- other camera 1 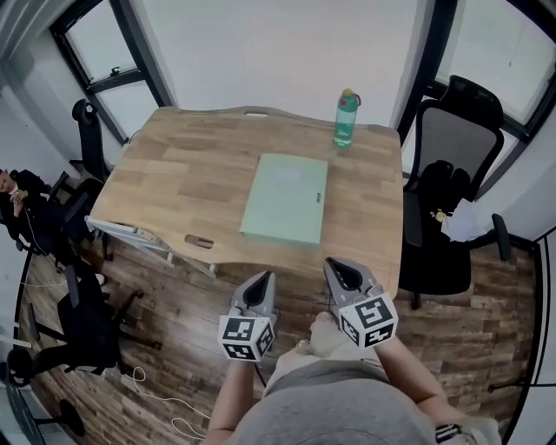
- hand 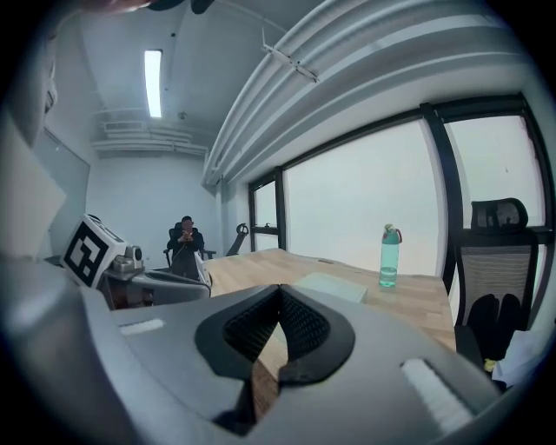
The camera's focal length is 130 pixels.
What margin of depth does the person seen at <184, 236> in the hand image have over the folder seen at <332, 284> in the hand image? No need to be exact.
Roughly 1.3 m.
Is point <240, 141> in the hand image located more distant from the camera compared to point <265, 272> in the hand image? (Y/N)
Y
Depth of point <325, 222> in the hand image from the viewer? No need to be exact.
The depth is 1.3 m.
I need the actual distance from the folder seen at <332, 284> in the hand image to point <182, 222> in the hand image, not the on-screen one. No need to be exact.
approx 2.3 m
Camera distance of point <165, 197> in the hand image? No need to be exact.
I'd say 2.2 m.
